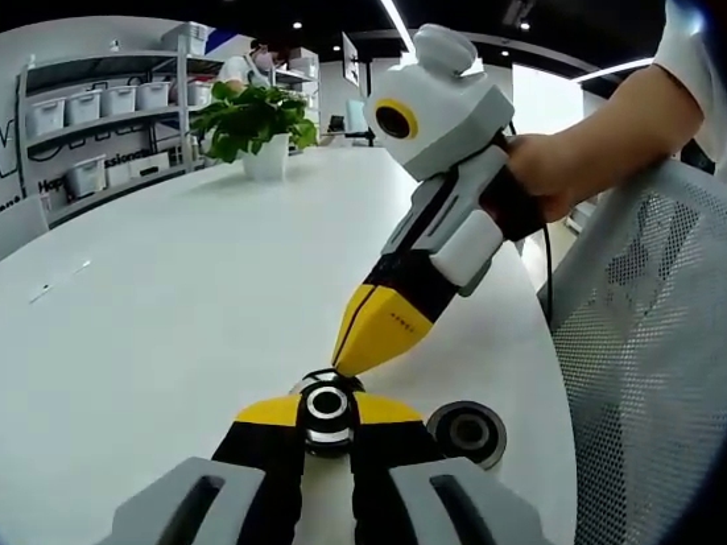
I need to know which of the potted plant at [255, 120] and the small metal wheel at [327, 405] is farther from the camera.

the potted plant

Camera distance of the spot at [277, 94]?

63.5 cm.

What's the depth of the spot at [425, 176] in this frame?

16.9 cm or so.

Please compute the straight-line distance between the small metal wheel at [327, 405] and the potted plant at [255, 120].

Somewhere around 72.4 cm.

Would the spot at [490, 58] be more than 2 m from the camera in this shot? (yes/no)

Yes.

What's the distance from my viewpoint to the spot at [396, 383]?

15.8 cm or so.

